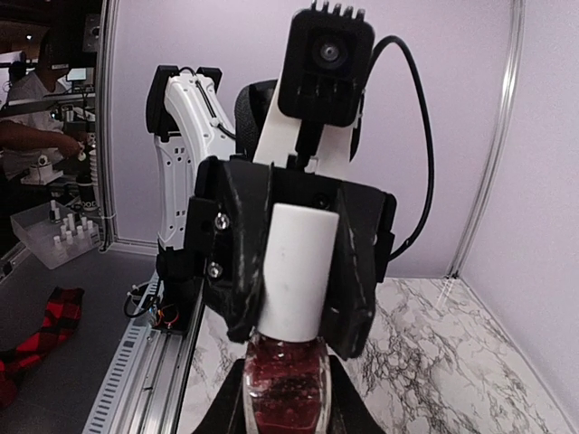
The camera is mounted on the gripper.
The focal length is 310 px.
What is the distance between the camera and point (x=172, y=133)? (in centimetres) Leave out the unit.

44.0

